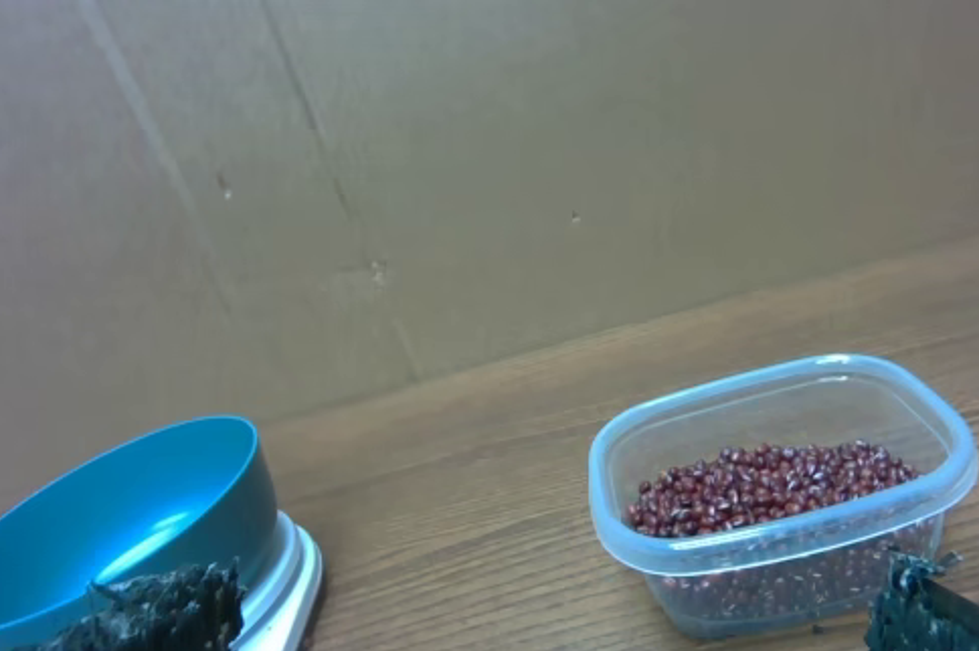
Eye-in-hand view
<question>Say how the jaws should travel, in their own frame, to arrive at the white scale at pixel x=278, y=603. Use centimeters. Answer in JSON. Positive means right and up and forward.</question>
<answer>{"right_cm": -15.6, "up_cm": -19.9, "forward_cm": 19.8}</answer>
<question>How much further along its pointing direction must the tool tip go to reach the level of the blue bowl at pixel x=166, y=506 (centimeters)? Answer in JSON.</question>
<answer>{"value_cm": 27.6}</answer>
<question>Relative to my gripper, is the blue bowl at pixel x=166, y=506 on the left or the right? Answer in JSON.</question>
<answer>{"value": "left"}</answer>
